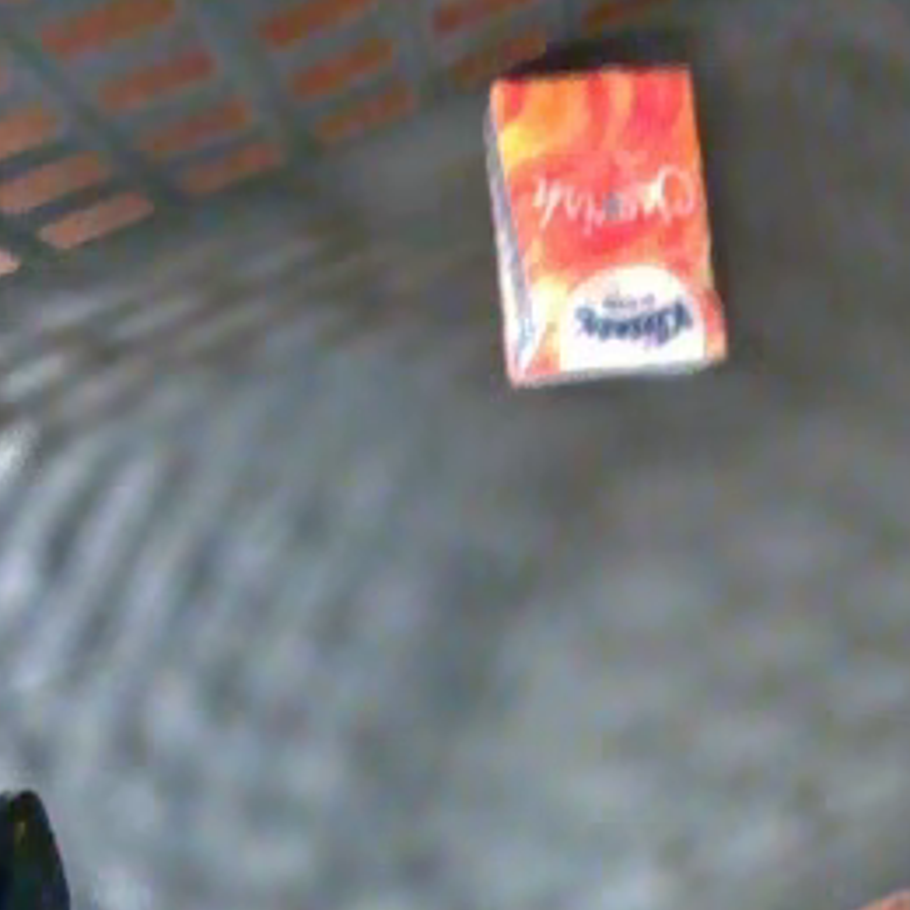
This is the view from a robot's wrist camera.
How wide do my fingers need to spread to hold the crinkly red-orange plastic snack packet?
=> About 50 millimetres
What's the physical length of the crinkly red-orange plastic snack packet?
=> About 73 millimetres
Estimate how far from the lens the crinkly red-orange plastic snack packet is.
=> About 273 millimetres
